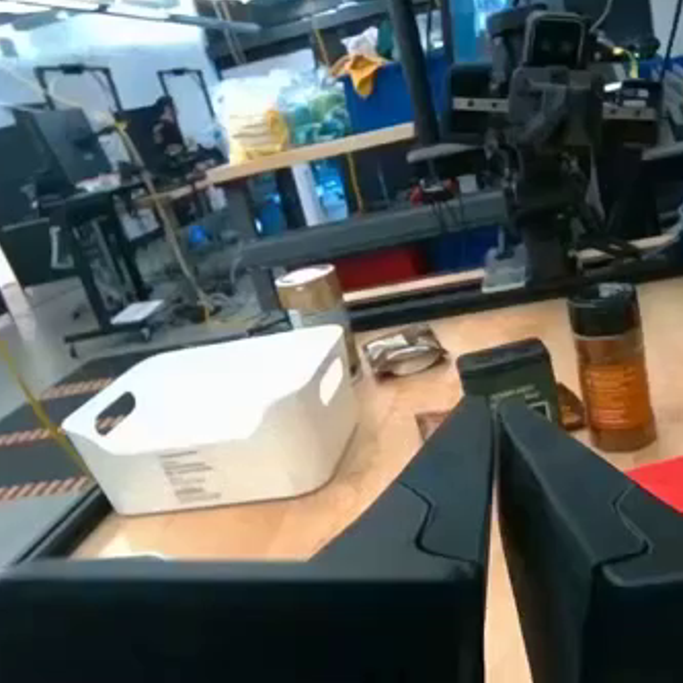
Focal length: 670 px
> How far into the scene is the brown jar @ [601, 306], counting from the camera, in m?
about 0.409 m
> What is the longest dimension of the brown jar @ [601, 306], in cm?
about 11.2 cm
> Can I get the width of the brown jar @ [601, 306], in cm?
about 4.1 cm
